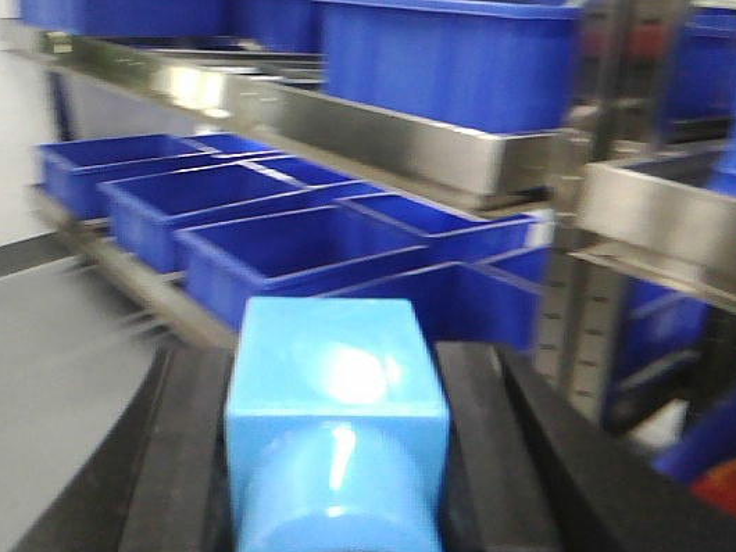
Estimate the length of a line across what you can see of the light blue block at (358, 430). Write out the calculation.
True span ≈ 3.0 cm
Edges: (225, 430), (450, 430)
Span in the image = 450 - 225 = 225 px
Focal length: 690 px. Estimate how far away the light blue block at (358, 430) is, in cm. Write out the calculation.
Depth = focal length × true span / span in the image = 690 × 3.0 / 225 = 9.2 cm
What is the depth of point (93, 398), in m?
1.740
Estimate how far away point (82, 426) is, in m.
1.644
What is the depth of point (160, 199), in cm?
185.8
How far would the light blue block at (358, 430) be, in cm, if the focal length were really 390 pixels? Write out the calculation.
Depth = focal length × true span / span in the image = 390 × 3.0 / 225 = 5.2 cm
